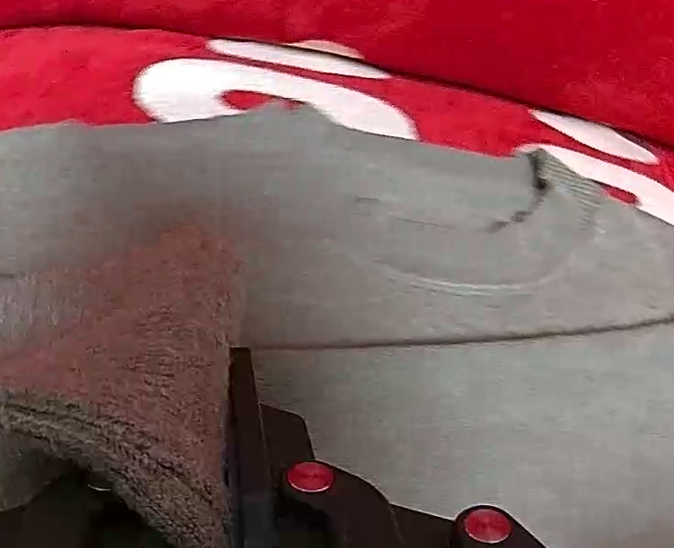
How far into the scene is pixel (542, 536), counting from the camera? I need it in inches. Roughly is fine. 7
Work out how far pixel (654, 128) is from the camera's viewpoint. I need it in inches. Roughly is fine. 12
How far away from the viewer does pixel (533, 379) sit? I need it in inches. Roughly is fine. 8
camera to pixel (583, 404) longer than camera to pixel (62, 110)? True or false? false
